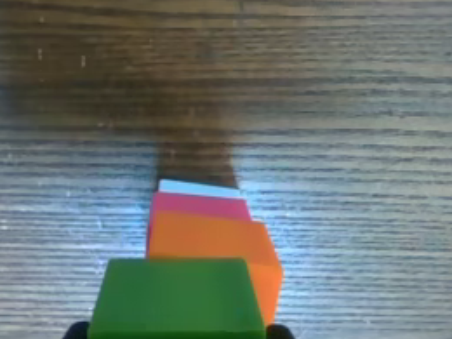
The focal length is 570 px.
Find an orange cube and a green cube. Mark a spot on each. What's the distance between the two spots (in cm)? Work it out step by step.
Orange cube: pixel (186, 235), depth ≈ 13.2 cm
Green cube: pixel (179, 329), depth ≈ 8.5 cm
Difference across the image ≈ 1.0 cm
Depth difference = 13.2 − 8.5 = 4.7 cm
Distance = √(difference across the image² + depth difference²) = √(1.0² + 4.7²) = 4.8 cm
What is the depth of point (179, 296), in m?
0.095
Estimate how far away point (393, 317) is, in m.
0.199
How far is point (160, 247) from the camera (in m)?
0.126
